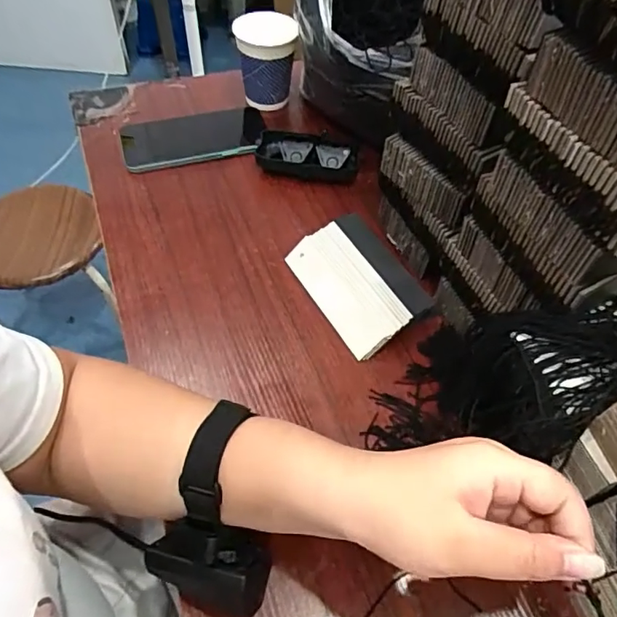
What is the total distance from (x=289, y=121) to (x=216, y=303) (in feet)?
0.962

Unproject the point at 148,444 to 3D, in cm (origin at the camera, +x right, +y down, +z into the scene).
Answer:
(-9.4, 8.0, 30.3)

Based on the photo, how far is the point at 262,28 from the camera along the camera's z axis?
1.952 feet

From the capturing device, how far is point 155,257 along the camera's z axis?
18.67 inches

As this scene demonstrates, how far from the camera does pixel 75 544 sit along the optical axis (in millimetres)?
424

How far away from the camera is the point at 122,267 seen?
471 millimetres

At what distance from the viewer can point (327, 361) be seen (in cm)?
42.5

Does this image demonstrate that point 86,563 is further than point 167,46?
No

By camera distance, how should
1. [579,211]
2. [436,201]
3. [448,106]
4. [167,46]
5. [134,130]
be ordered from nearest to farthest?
1. [579,211]
2. [448,106]
3. [436,201]
4. [134,130]
5. [167,46]

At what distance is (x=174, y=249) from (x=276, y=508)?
284 mm

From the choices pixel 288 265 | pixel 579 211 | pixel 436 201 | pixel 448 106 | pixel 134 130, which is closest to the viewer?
pixel 579 211

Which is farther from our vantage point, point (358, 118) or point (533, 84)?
point (358, 118)

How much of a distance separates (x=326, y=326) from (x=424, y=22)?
24.5 centimetres

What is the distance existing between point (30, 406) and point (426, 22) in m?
0.372

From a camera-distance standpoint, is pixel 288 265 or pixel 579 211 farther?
pixel 288 265

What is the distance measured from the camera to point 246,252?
0.489 metres

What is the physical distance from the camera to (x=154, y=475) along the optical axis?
0.297 meters

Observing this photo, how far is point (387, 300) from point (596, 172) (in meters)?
0.200

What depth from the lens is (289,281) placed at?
18.56 inches

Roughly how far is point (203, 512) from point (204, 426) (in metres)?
0.048

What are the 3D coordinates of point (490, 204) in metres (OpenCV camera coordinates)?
(0.124, -0.071, 0.351)

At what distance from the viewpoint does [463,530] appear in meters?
0.222

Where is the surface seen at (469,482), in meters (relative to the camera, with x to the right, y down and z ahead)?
(0.073, 0.079, 0.234)
